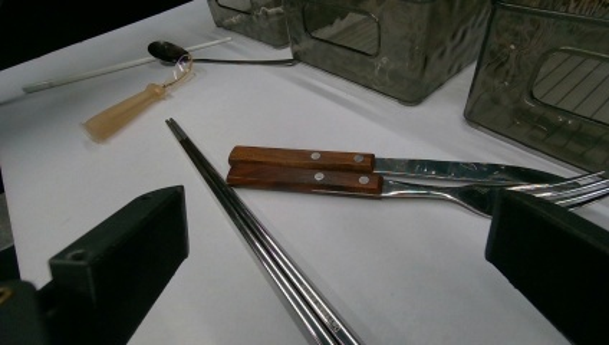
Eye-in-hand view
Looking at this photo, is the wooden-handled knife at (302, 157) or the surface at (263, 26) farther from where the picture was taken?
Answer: The surface at (263, 26).
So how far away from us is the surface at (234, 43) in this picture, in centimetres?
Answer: Around 37.5 centimetres.
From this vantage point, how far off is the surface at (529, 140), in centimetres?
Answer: Around 18.6 centimetres.
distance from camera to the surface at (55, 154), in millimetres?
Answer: Around 269 millimetres.
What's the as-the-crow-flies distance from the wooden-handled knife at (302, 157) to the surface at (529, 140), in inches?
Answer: Around 5.4 inches.
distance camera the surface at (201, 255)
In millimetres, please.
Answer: Around 174 millimetres.
